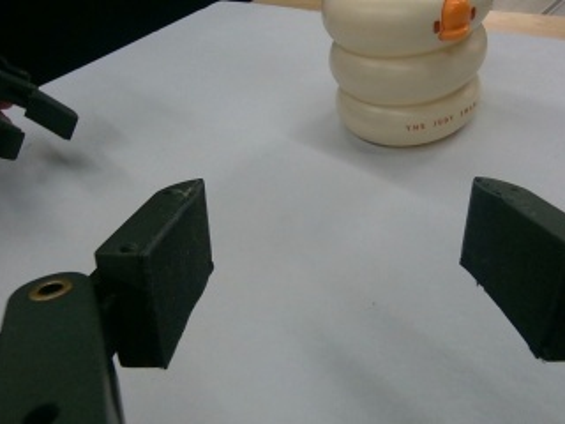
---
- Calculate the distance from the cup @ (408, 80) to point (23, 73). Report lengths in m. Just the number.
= 0.314
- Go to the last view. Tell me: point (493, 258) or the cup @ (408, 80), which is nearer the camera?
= point (493, 258)
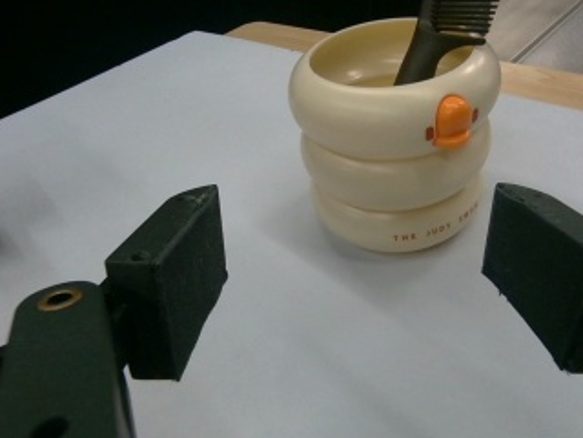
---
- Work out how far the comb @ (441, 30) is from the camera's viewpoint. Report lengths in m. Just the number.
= 0.186
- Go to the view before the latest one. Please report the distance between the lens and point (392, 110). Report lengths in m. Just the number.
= 0.242
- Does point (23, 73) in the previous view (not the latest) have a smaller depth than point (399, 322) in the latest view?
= No.
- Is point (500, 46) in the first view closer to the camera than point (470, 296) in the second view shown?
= No.
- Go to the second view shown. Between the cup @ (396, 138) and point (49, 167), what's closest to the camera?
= cup @ (396, 138)
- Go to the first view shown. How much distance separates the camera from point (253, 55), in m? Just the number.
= 0.437
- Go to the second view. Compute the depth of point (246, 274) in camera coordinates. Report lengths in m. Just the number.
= 0.236
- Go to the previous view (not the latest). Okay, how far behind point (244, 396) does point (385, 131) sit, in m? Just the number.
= 0.083
